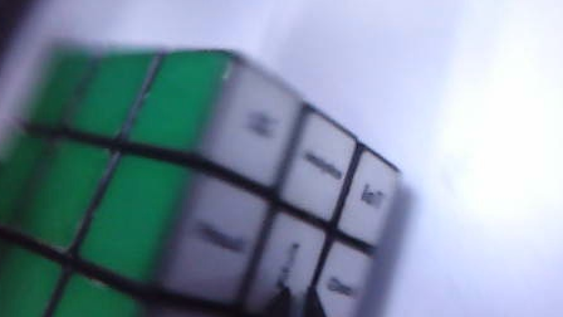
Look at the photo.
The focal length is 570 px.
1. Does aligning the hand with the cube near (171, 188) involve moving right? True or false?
false
